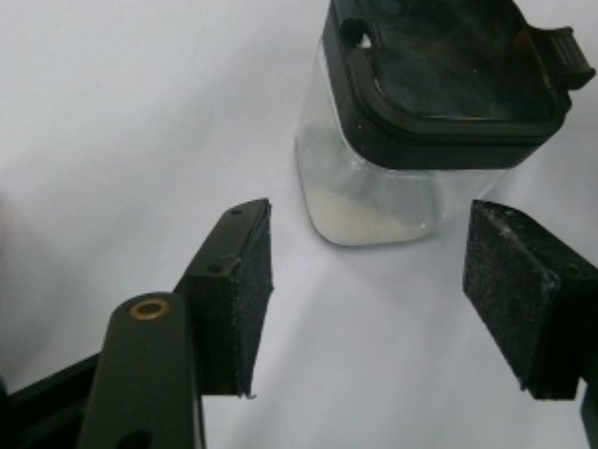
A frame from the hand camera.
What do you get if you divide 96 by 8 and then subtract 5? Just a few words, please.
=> It comes to 7
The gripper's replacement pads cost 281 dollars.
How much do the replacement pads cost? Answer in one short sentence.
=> The replacement pads cost 281 dollars.
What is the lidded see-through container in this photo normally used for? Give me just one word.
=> Storage
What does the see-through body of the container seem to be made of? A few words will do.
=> Clear plastic or glass
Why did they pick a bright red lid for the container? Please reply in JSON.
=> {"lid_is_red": false, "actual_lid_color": "black"}
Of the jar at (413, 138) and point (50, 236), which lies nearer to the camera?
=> The jar at (413, 138)
